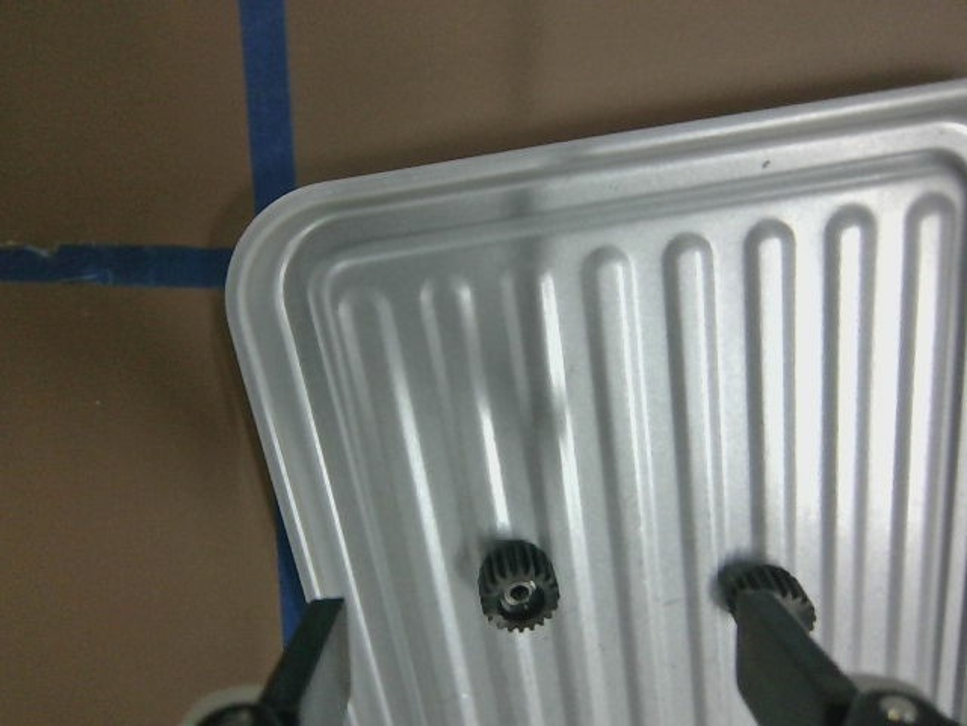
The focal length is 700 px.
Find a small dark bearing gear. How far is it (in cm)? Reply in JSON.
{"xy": [515, 581], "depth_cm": 18.7}
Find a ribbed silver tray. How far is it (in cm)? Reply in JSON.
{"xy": [659, 354], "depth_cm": 18.0}
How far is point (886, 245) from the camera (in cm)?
17.3
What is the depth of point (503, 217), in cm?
16.6
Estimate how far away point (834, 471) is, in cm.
19.3
